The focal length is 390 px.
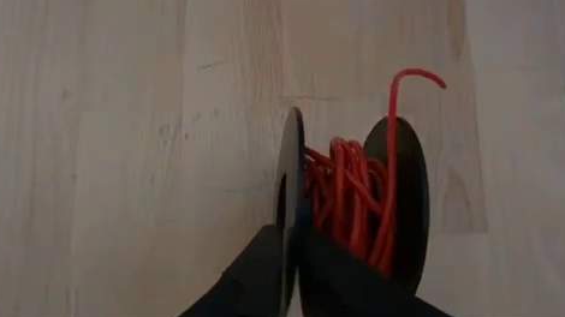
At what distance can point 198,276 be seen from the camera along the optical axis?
15.5 cm

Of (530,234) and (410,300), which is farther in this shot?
(530,234)

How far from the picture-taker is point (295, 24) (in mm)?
185

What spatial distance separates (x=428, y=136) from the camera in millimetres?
180

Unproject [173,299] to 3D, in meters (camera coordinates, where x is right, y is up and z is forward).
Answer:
(-0.044, -0.057, 0.152)

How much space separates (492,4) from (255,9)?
11.5 centimetres

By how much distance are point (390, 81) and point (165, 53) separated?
0.10 m

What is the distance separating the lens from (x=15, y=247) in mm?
149

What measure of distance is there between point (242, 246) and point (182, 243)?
0.082ft

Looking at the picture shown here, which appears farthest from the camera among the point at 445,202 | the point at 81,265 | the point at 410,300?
the point at 445,202

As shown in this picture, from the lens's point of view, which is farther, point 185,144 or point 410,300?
point 185,144

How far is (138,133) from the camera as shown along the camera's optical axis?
6.51 inches

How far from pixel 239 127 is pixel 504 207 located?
0.12 metres

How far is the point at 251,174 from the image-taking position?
167 millimetres

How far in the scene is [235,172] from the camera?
167mm

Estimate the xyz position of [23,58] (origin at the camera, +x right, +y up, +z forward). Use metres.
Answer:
(-0.116, 0.045, 0.167)

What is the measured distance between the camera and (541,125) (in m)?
0.19

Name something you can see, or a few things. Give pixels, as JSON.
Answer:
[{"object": "spool", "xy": [291, 186]}]
